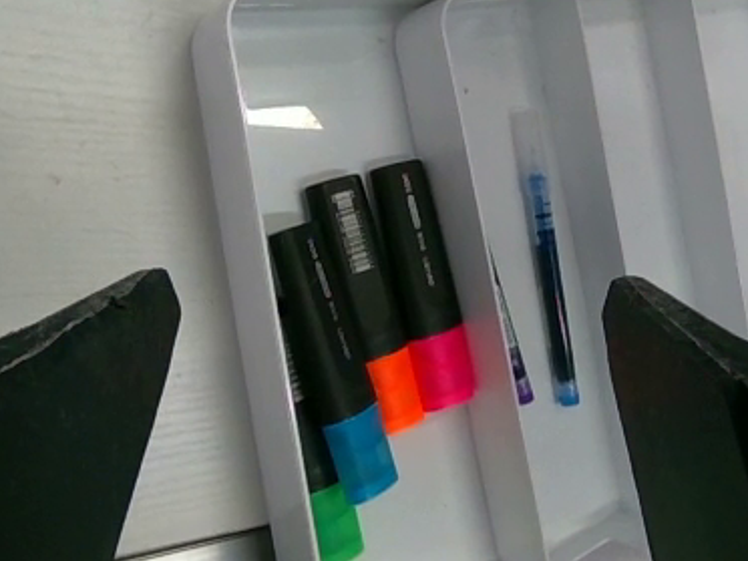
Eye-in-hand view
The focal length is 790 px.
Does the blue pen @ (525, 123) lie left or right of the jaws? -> Right, judging by the image.
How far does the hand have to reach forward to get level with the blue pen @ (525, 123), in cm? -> Looks like 18.5 centimetres.
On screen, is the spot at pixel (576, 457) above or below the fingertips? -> The spot at pixel (576, 457) appears below the fingertips in the image.
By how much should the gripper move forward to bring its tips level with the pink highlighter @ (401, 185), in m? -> Approx. 0.130 metres.
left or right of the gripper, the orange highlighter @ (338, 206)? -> I'm going with left.
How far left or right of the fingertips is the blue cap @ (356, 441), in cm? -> That's 1.7 centimetres left.
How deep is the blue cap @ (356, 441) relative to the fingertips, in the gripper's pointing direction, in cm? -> Looks like 3.5 centimetres.
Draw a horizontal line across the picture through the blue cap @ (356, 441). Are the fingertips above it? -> Yes.
